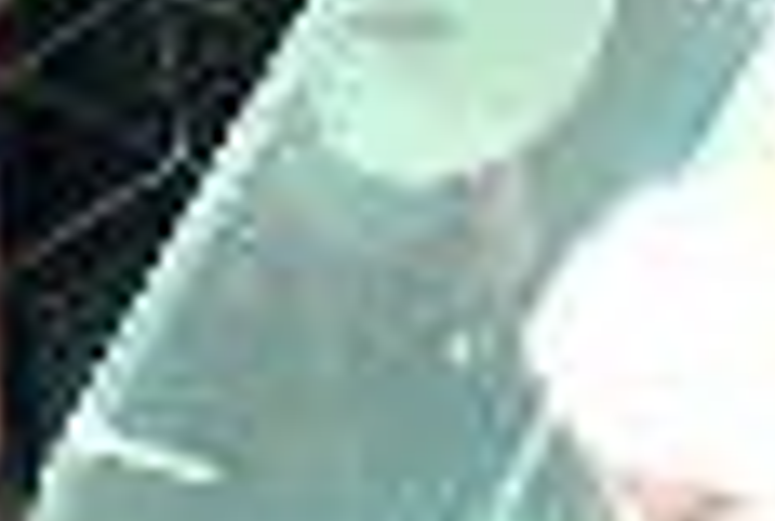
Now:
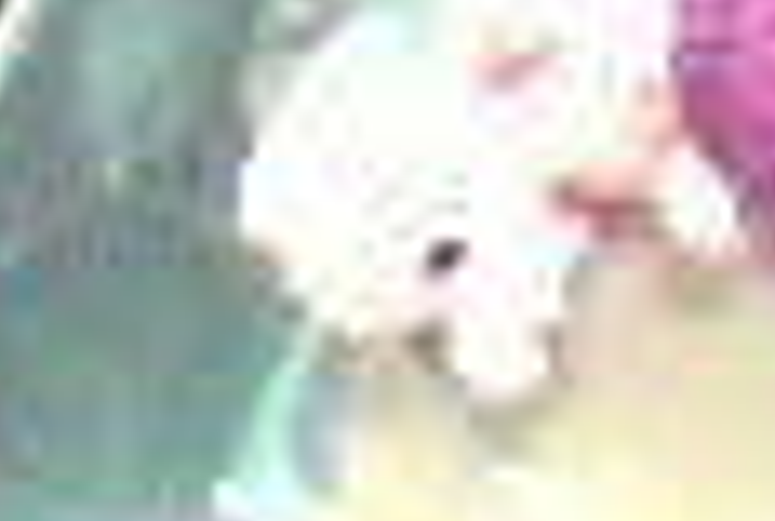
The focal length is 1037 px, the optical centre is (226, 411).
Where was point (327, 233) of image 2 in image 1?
[636, 324]
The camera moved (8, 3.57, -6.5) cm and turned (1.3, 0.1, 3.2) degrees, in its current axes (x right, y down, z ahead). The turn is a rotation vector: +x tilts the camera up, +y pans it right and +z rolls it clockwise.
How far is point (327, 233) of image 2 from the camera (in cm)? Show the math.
Match in image 1: (636, 324)
Lens distortion: too large to triangulate
Estimated depth: about 34.8 cm
